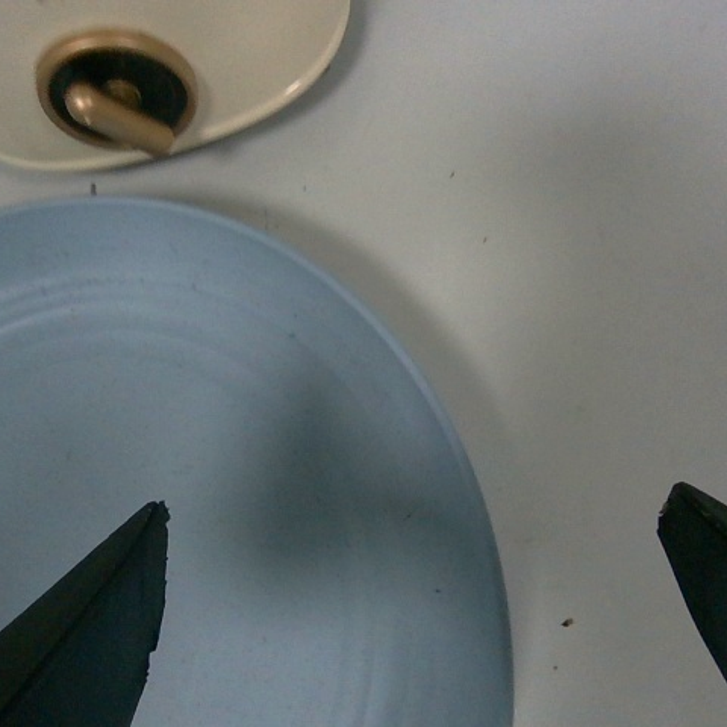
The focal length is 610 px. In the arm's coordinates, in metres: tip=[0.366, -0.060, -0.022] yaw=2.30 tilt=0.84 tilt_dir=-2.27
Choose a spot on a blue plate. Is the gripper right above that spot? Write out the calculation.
Blue plate: at (156, 455)
Where the gripper would land: (400, 522)
Error right in the image ≈ -0.066 m
Error up in the image ≈ 0.018 m
Image right, in the arm's axes = (cos(yaw), sin(yaw)) = (cos(2.30), sin(2.30)) = (-0.666, 0.746)
Image up, in the arm's axes = (-sin(yaw), cos(yaw)) = (-0.746, -0.666)
Move = error right × image right + error up × image up = -0.066 × (-0.666, 0.746) + 0.018 × (-0.746, -0.666) = (0.031, -0.061) m
Target = tip + move = (0.366, -0.060) + (0.031, -0.061) = (0.397, -0.121) m
Distance to move = √(0.031² + (-0.061)²) = 0.068 m
Lined up (within 0.02 m)? 0.068 ≥ 0.02, so no
